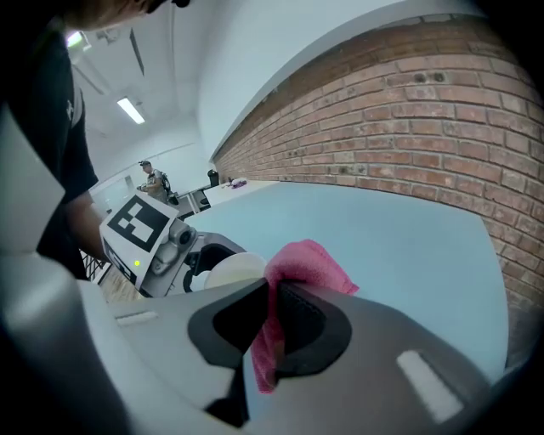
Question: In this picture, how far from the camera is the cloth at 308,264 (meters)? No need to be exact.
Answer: The depth of the cloth at 308,264 is 0.1 m.

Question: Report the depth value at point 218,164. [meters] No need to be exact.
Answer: The range from the camera to point 218,164 is 3.1 m.

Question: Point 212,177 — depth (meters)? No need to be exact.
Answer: The distance between the lens and point 212,177 is 3.1 m.

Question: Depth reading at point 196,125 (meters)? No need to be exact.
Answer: From the lens, point 196,125 is about 3.0 m away.

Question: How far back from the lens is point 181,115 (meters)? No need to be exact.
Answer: Looking through the camera, point 181,115 is about 2.7 m away.

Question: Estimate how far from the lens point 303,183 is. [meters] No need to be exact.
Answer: The depth of point 303,183 is 0.9 m.

